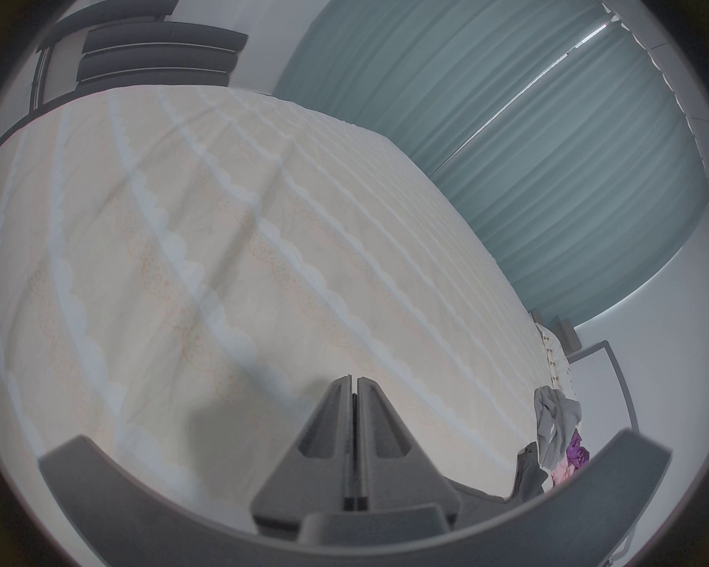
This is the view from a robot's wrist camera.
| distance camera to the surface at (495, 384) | 10.6 inches |
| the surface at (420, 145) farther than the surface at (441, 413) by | 37.5 inches |
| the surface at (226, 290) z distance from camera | 4.5 inches |
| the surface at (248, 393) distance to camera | 3.7 inches |
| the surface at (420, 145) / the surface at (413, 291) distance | 52.6 inches |
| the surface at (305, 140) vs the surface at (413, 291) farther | the surface at (305, 140) |
